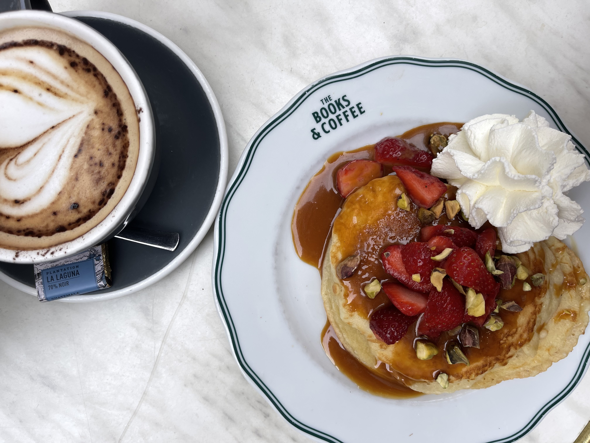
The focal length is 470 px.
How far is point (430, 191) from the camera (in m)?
0.266
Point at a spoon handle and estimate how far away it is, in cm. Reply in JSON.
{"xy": [150, 237], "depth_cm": 27.4}
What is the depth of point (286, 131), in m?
0.283
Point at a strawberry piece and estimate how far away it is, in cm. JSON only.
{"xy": [442, 310], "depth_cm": 25.4}
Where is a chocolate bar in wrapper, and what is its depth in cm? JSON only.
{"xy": [74, 274], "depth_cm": 27.4}
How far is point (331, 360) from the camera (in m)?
0.301
